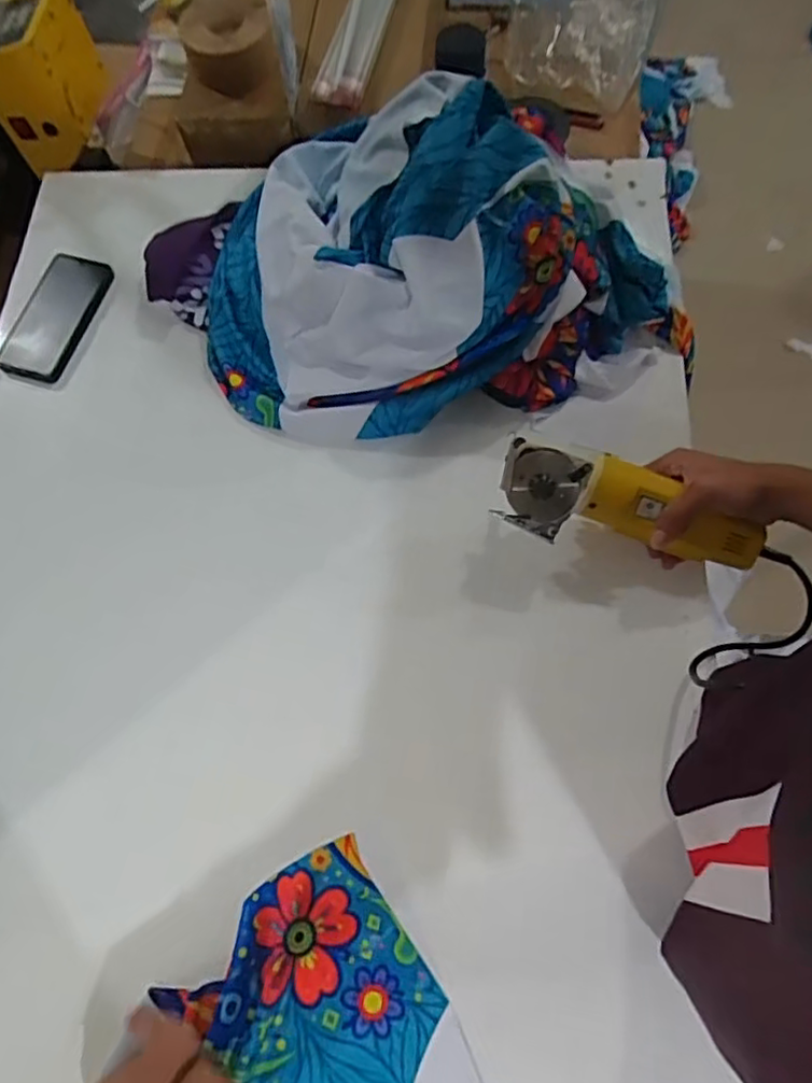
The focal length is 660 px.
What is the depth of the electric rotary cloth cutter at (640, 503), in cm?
61.4
